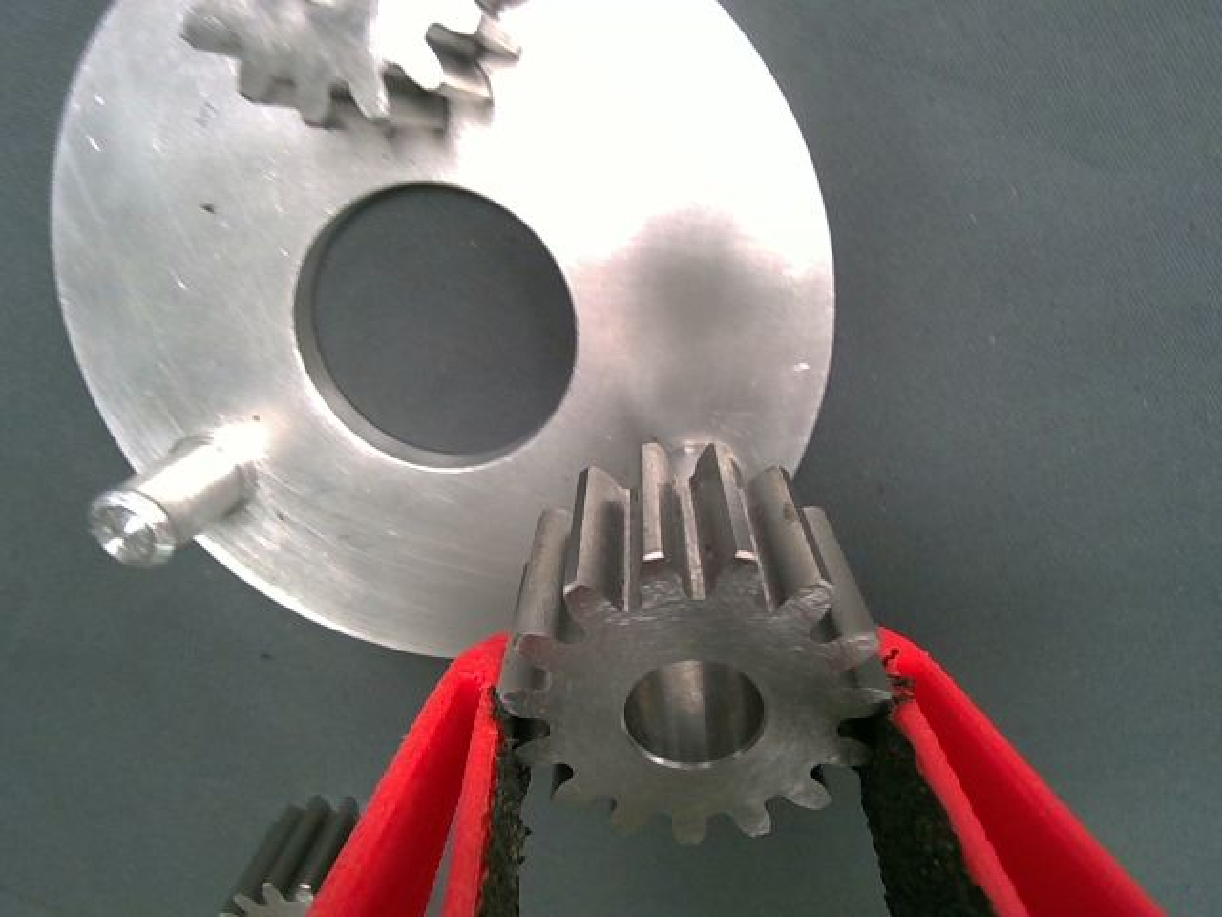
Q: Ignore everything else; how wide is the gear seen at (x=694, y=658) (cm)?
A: 3.9
